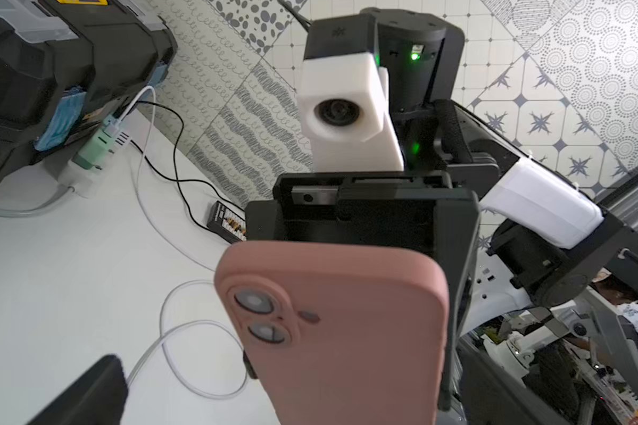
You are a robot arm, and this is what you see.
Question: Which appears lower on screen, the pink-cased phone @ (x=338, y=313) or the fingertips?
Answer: the fingertips

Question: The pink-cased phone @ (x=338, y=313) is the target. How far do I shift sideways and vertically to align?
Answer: 1.4 cm right and 0.0 cm up

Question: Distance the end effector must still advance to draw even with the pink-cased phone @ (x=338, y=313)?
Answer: 1.9 cm

